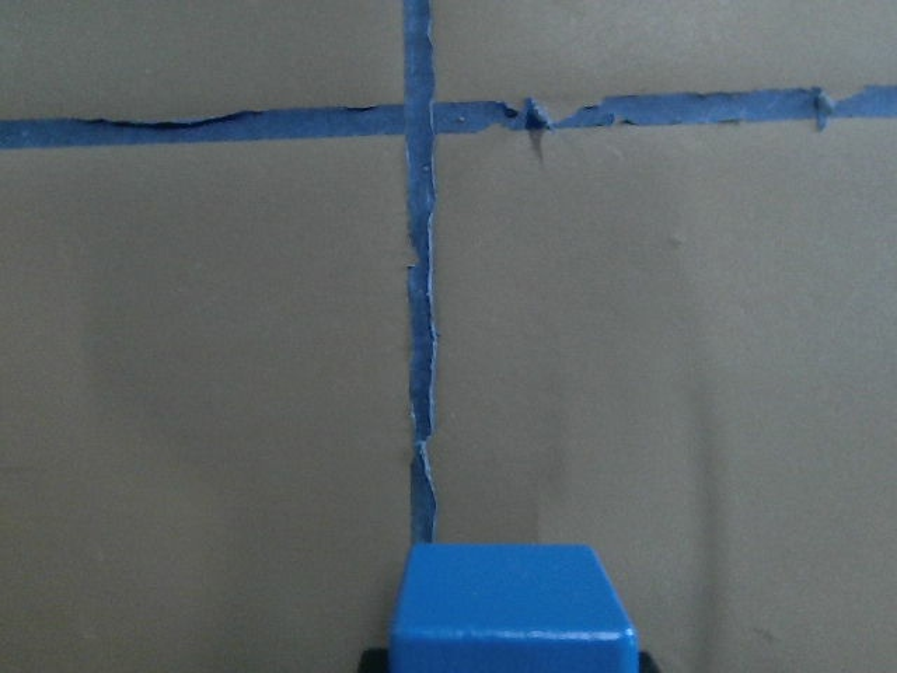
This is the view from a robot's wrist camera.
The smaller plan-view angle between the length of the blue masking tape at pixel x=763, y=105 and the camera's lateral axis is 1°.
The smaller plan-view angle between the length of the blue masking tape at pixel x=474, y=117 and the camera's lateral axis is 1°.
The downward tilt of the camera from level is 86°.
